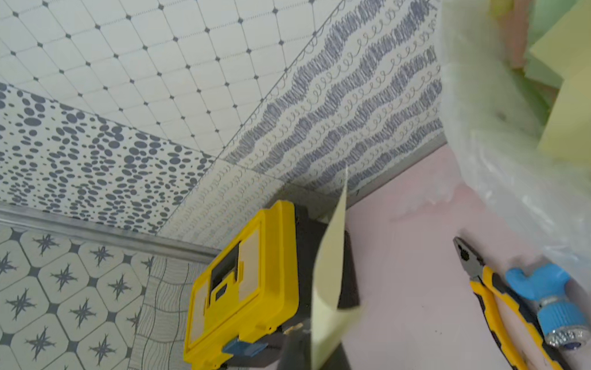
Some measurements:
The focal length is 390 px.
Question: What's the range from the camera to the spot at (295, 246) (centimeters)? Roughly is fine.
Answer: 62 centimeters.

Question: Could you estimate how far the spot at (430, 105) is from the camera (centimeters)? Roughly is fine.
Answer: 55 centimeters.

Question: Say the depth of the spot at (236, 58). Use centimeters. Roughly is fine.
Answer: 49 centimeters.

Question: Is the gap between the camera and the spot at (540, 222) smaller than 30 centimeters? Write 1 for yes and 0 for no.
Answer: 1

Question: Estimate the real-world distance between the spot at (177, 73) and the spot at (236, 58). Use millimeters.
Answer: 89 millimeters.

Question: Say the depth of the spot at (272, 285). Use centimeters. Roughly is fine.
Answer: 58 centimeters.

